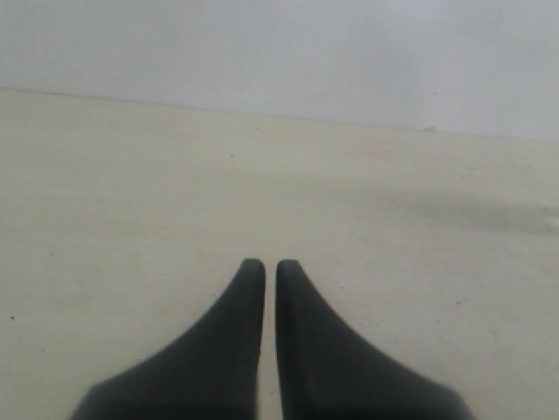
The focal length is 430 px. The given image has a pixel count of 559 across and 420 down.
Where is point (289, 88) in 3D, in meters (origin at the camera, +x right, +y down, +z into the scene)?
(0.018, -0.160, 0.678)

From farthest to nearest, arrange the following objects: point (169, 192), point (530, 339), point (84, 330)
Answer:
point (169, 192) → point (530, 339) → point (84, 330)

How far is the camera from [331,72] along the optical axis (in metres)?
0.667

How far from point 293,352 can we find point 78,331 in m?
0.293

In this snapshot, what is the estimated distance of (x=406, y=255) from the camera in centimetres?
44.0

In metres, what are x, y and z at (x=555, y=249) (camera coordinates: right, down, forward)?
(0.307, 0.066, 0.482)

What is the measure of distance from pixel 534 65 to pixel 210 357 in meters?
0.772

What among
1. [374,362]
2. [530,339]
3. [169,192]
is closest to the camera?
[374,362]

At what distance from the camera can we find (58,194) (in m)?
0.455

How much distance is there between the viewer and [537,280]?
43.2 centimetres

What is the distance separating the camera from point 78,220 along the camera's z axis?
1.393ft

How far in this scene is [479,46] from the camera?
2.157ft

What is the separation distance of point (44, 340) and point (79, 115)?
398mm

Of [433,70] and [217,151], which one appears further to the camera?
[433,70]

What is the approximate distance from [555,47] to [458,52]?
151mm

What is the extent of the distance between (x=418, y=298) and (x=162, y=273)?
229mm

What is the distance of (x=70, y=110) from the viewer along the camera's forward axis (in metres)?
0.630

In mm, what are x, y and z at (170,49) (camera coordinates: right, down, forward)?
(-155, -204, 627)

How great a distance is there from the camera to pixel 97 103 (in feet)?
2.171

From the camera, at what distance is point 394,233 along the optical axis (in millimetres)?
471

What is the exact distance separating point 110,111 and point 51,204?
9.65 inches

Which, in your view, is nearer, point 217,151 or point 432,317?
point 432,317

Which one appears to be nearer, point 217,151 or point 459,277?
point 459,277
